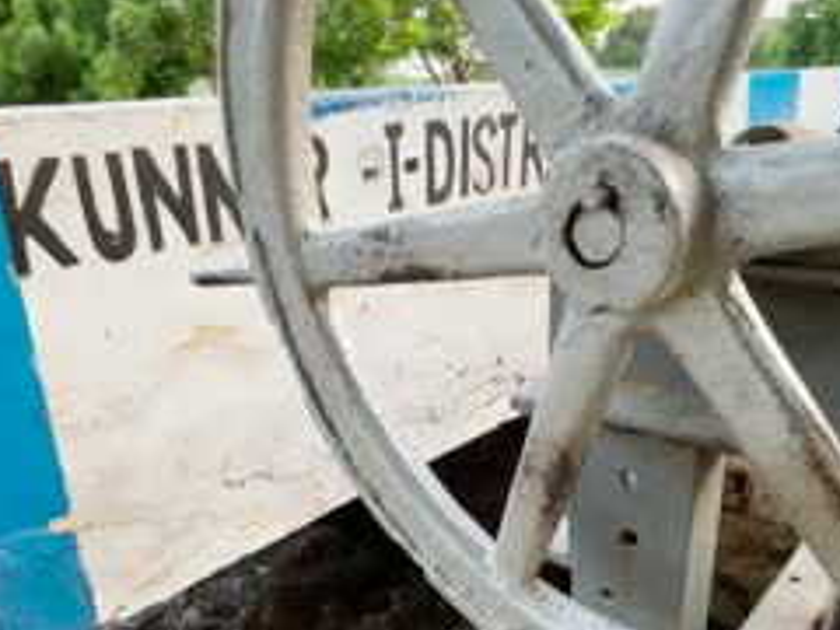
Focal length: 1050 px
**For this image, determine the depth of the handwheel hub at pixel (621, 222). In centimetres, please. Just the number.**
55.4

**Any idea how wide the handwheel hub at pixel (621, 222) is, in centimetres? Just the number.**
9.2

